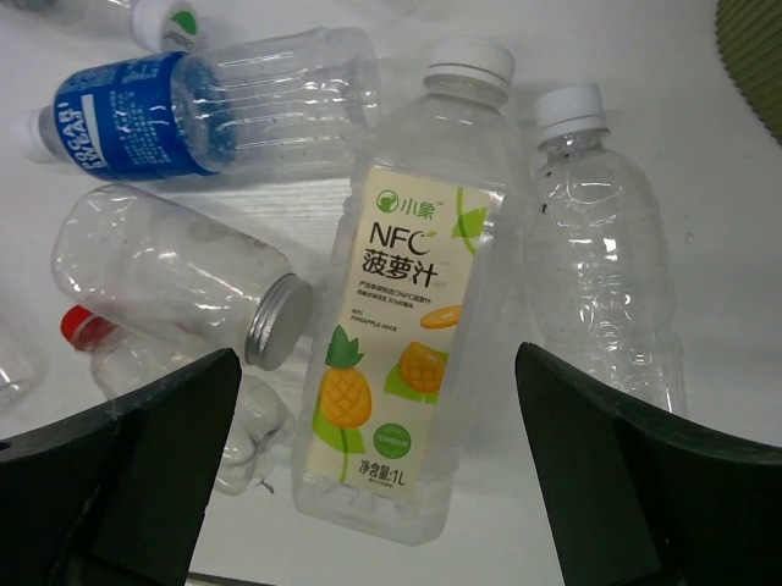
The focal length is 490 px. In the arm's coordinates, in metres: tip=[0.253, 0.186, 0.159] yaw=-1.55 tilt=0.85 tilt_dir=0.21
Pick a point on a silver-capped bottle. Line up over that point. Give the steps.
Silver-capped bottle: at (183, 281)
Spot straight below the gripper: (408, 336)
Offset right in the image ≈ -0.126 m
Offset up in the image ≈ 0.024 m
Image right, in the arm's axes = (cos(yaw), sin(yaw)) = (cos(-1.55), sin(-1.55)) = (0.021, -1.000)
Image up, in the arm's axes = (-sin(yaw), cos(yaw)) = (1.000, 0.021)
Move = offset right × image right + offset up × image up = -0.126 × (0.021, -1.000) + 0.024 × (1.000, 0.021) = (0.021, 0.127) m
Goal = tip + move = (0.253, 0.186) + (0.021, 0.127) = (0.274, 0.313) m
Distance to move = √(0.021² + 0.127²) = 0.129 m
Lined up before the move (within 0.02 m)? 0.129 ≥ 0.02, so no
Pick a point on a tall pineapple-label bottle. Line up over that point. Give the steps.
Tall pineapple-label bottle: at (416, 305)
Spot straight below the gripper: (408, 336)
Offset right in the image ≈ 0.003 m
Offset up in the image ≈ 0.013 m
Image right, in the arm's axes = (cos(yaw), sin(yaw)) = (cos(-1.55), sin(-1.55)) = (0.021, -1.000)
Image up, in the arm's axes = (-sin(yaw), cos(yaw)) = (1.000, 0.021)
Move = offset right × image right + offset up × image up = 0.003 × (0.021, -1.000) + 0.013 × (1.000, 0.021) = (0.013, -0.003) m
Goal = tip + move = (0.253, 0.186) + (0.013, -0.003) = (0.266, 0.183) m
Distance to move = √(0.013² + (-0.003)²) = 0.013 m
Lined up before the move (within 0.02 m)? 0.013 < 0.02, so yes
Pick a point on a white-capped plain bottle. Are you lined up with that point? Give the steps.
White-capped plain bottle: at (605, 269)
Spot straight below the gripper: (408, 336)
Offset right in the image ≈ 0.085 m
Offset up in the image ≈ 0.028 m
Image right, in the arm's axes = (cos(yaw), sin(yaw)) = (cos(-1.55), sin(-1.55)) = (0.021, -1.000)
Image up, in the arm's axes = (-sin(yaw), cos(yaw)) = (1.000, 0.021)
Move = offset right × image right + offset up × image up = 0.085 × (0.021, -1.000) + 0.028 × (1.000, 0.021) = (0.030, -0.084) m
Goal = tip + move = (0.253, 0.186) + (0.030, -0.084) = (0.283, 0.102) m
Distance to move = √(0.030² + (-0.084)²) = 0.089 m
Lined up (within 0.02 m)? 0.089 ≥ 0.02, so no
